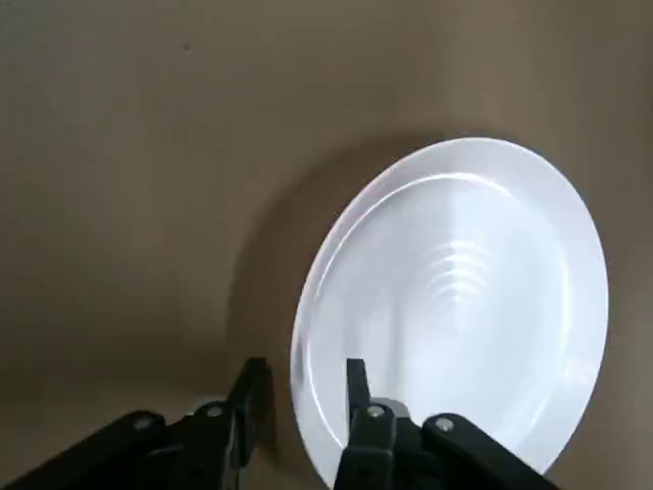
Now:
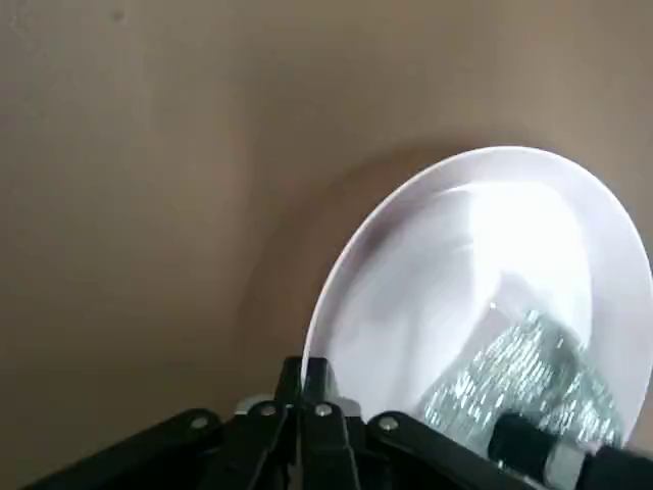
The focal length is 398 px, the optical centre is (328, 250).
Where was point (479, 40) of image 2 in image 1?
[487, 86]
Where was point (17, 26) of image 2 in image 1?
[98, 52]
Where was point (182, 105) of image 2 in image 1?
[237, 130]
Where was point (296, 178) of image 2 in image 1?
[331, 199]
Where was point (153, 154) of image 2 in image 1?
[209, 173]
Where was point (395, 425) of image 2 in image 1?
on the gripper
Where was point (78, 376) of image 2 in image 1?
[127, 378]
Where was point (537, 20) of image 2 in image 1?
[533, 73]
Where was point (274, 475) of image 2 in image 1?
on the gripper
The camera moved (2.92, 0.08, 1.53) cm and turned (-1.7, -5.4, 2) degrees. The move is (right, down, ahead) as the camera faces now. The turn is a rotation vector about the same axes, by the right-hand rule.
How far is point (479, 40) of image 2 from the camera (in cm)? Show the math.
In image 1: (487, 86)
Lens distortion: small
Corrected for the turn = (487, 86) rotated by (1.7, 5.4, -2) degrees = (528, 58)
Disparity in x = 528 - 479 = 49 px
Pixels from centre = 528 - 328 = 200 px
Depth = (focal length * move right - pixels from centre * move ahead) / disparity = (398 * 2.92 - 200 * 1.53) / 49 = (1162.16 - 306) / 49 = 856.16 / 49 = 17.5 cm
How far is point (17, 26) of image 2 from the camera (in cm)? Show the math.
In image 1: (98, 52)
Lens distortion: small
Corrected for the turn = (98, 52) rotated by (1.7, 5.4, -2) degrees = (136, 54)
Disparity in x = 136 - 17 = 119 px
Pixels from centre = 136 - 328 = -192 px
Depth = (focal length * move right - pixels from centre * move ahead) / disparity = (398 * 2.92 - (-192) * 1.53) / 119 = (1162.16 - (-293.76)) / 119 = 1455.92 / 119 = 12.2 cm
